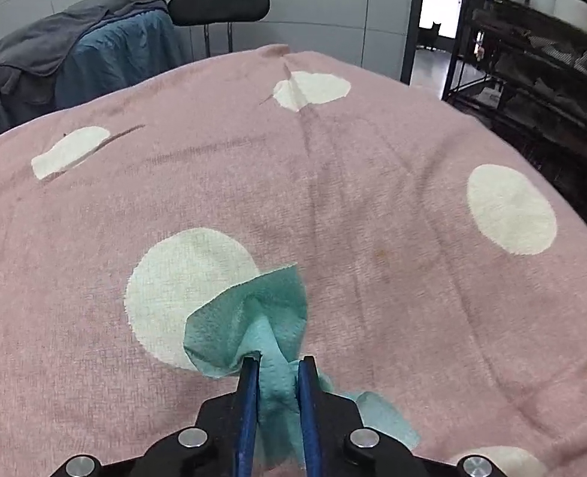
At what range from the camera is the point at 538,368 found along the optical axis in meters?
0.144

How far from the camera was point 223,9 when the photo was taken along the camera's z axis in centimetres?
95.4

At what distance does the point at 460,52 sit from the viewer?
57.8cm

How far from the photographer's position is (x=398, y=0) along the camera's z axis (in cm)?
96.1

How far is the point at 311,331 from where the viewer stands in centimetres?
18.2

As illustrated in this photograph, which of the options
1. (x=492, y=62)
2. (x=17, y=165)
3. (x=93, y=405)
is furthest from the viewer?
(x=492, y=62)

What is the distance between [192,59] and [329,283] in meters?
1.171

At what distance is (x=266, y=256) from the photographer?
18.9 centimetres

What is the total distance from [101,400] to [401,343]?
146mm

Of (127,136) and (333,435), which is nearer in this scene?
(333,435)

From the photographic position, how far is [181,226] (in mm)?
189

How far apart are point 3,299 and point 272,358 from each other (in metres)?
0.165

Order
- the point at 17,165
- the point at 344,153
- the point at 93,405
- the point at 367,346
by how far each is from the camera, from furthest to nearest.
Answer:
the point at 17,165
the point at 344,153
the point at 367,346
the point at 93,405

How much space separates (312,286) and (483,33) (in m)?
0.636

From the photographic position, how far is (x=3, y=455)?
100 mm

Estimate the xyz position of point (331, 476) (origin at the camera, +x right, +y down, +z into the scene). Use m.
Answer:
(0.008, 0.049, 0.065)

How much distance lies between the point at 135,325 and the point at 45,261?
0.075 metres

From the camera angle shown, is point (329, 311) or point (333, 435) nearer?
point (333, 435)

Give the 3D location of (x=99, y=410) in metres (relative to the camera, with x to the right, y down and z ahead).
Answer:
(-0.080, 0.069, 0.124)

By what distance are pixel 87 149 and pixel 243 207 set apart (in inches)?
5.77

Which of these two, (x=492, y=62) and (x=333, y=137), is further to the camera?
(x=492, y=62)

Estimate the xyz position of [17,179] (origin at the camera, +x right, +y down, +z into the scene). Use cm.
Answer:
(-21.9, -5.3, 23.1)

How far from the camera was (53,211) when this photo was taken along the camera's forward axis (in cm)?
20.0
